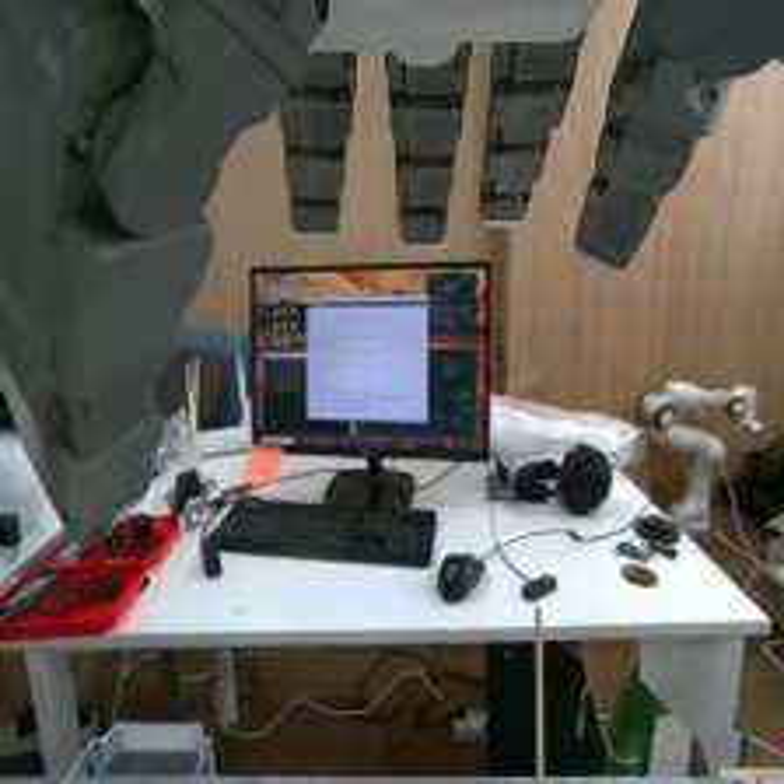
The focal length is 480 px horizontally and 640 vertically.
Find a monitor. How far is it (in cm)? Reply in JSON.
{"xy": [372, 358], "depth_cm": 105.3}
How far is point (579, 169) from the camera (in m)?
2.37
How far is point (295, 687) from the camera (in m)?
1.68
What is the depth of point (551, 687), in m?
1.02
